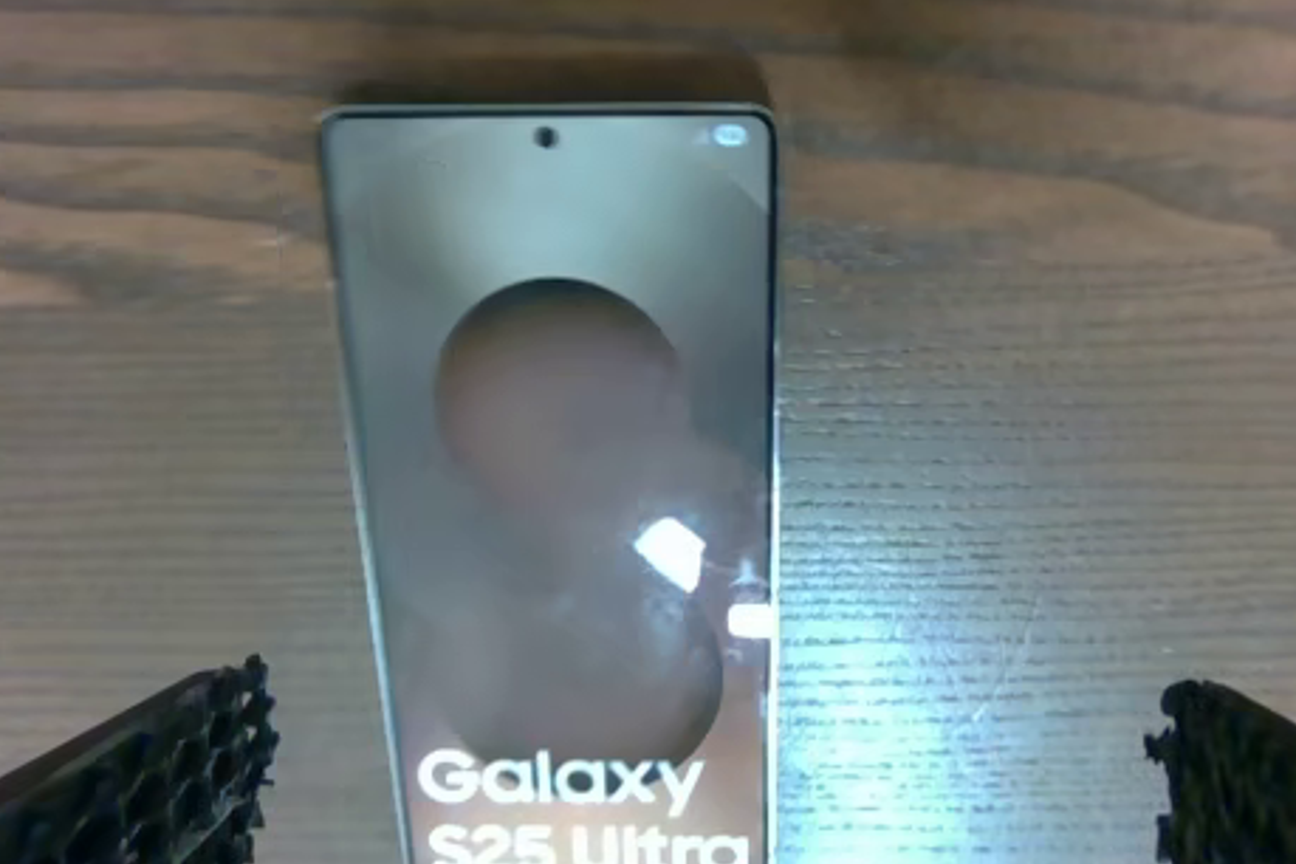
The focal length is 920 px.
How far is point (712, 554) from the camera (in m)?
0.17
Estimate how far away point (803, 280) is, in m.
0.17
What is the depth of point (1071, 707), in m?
0.20
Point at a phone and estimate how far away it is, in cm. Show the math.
Position in the image: (554, 232)
Edge pixels: (360, 506), (775, 506)
Apparent size = 775 - 360 = 415 px
Physical size ≈ 7.6 cm
Depth = focal length · physical size / apparent size = 920 · 7.6 / 415 = 16.8 cm
